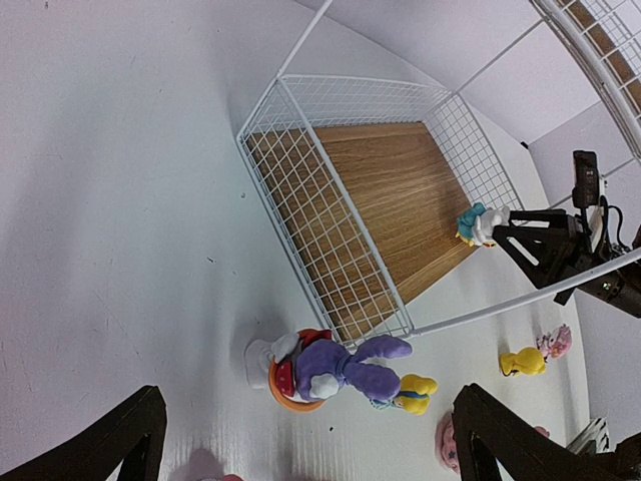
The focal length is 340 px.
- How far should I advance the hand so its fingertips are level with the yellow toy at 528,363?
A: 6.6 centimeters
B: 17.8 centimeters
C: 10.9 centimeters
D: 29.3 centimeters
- B: 17.8 centimeters
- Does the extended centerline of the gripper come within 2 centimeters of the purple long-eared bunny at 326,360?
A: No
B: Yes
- A: No
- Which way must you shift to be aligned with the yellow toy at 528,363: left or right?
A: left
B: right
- B: right
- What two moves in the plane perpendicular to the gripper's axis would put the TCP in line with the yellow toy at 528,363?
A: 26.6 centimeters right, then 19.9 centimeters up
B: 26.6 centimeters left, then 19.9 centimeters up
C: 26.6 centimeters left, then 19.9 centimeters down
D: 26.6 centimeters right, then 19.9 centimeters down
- D: 26.6 centimeters right, then 19.9 centimeters down
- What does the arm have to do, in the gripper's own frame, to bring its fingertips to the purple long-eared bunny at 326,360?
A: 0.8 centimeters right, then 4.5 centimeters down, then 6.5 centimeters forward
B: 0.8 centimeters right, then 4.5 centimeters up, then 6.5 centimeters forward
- A: 0.8 centimeters right, then 4.5 centimeters down, then 6.5 centimeters forward
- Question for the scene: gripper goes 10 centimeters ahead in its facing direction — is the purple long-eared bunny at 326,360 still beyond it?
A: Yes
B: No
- B: No
